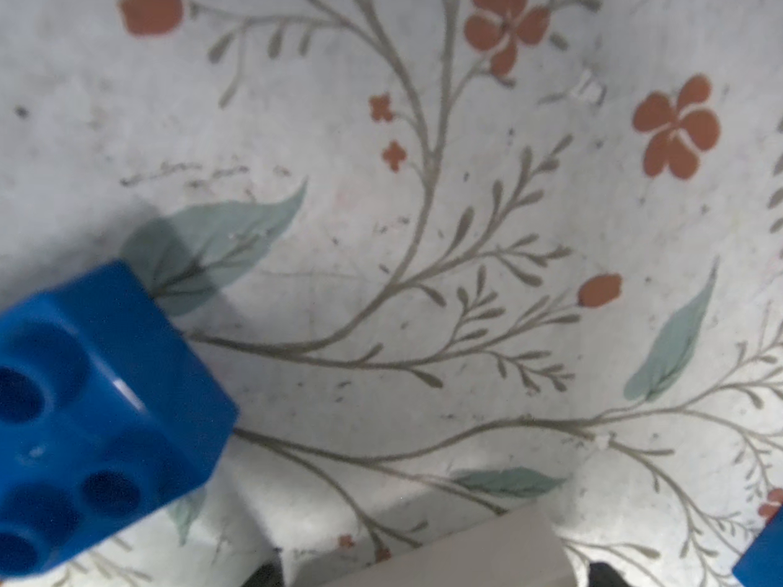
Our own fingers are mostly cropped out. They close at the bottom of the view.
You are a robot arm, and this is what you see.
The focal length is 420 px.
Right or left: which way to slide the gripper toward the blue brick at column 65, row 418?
Left.

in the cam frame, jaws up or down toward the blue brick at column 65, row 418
Up.

